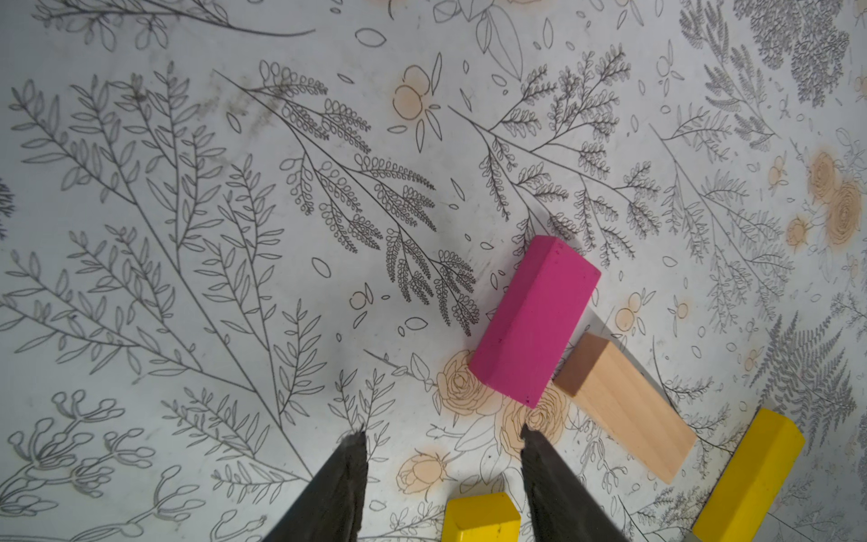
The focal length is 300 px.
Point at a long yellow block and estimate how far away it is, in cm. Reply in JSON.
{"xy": [766, 454], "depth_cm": 19.0}
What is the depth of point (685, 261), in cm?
16.3
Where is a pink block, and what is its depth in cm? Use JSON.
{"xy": [543, 303], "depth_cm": 12.0}
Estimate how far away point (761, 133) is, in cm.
17.0
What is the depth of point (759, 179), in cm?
17.5
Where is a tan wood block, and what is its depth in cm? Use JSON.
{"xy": [600, 379], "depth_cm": 13.5}
